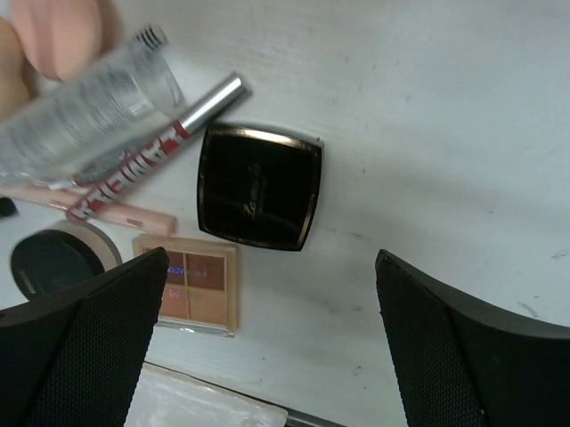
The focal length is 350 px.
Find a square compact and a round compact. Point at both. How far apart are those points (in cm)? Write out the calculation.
Square compact: pixel (200, 288), depth ≈ 23.5 cm
Round compact: pixel (64, 255), depth ≈ 21.8 cm
Difference in the image plane ≈ 8.6 cm
Depth difference = 23.5 − 21.8 = 1.7 cm
Straight-line distance = √(difference in the image plane² + depth difference²) = √(8.6² + 1.7²) = 8.8 cm
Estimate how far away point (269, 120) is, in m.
0.192
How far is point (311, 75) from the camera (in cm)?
18.0
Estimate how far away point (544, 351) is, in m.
0.054
